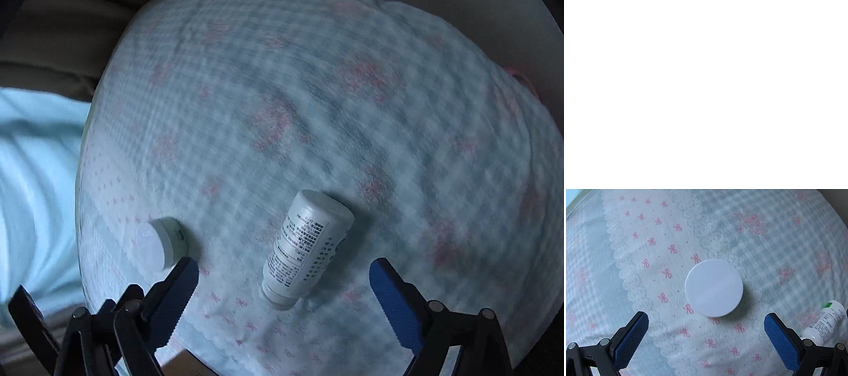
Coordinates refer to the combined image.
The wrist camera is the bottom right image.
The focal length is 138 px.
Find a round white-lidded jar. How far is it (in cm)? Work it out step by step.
Position in the image: (714, 287)
Edge pixels: (684, 288), (743, 288)
Apparent span = 743 - 684 = 59 px
Real span ≈ 6.4 cm
Distance = focal length * real span / apparent span = 138 * 6.4 / 59 = 15.0 cm
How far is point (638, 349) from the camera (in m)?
0.172
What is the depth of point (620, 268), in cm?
19.1
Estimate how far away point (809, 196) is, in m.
0.203
